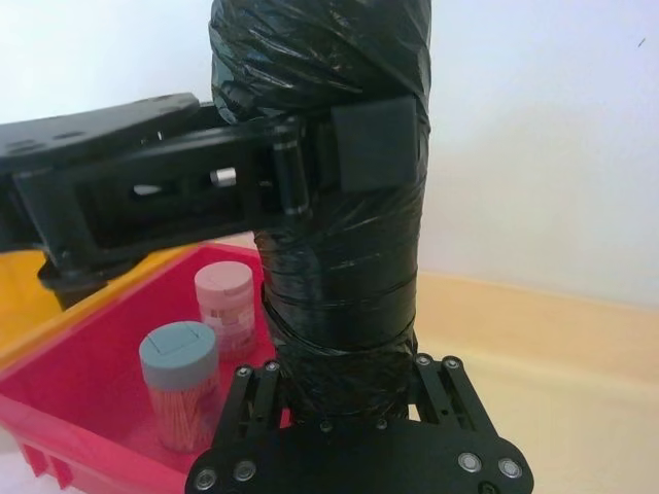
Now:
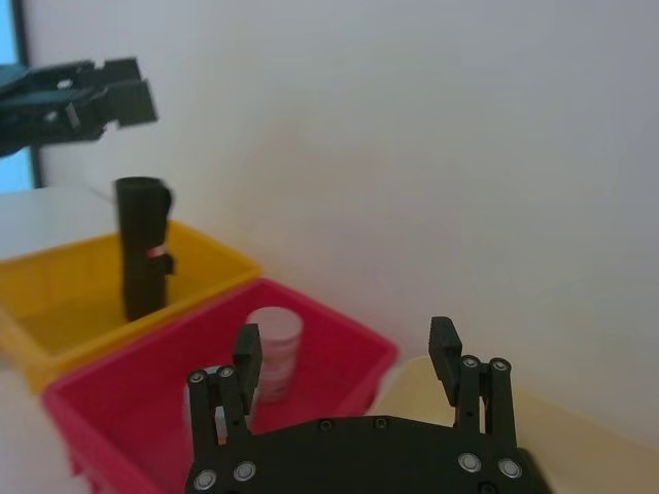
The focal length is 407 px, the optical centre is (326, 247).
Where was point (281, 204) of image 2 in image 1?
hidden
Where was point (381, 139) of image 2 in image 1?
hidden
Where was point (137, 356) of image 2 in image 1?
[81, 340]
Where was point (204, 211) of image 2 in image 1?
hidden
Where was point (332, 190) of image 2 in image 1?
hidden
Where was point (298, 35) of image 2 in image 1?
out of view
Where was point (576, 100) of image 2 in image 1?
out of view
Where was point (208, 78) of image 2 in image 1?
[94, 47]
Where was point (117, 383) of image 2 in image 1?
[65, 372]
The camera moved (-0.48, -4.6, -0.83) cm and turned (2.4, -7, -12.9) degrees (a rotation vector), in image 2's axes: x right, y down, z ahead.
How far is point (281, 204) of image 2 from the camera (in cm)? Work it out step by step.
Same point in image 1: hidden, so can't triangulate
Estimated depth ~ 50.6 cm
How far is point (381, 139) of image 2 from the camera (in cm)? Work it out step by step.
Same point in image 1: hidden, so can't triangulate
Estimated depth ~ 40.7 cm
